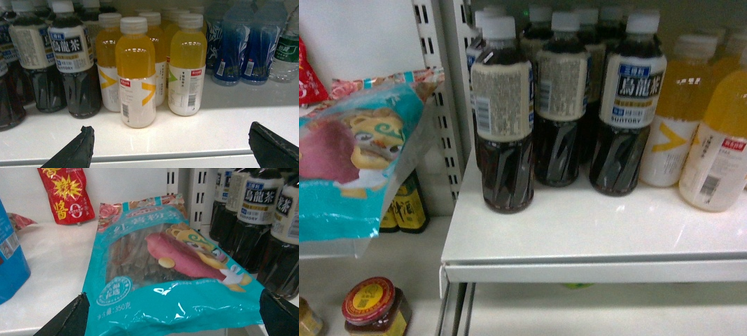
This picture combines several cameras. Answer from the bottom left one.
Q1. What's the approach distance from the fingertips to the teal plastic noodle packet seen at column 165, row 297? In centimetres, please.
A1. 9.0 cm.

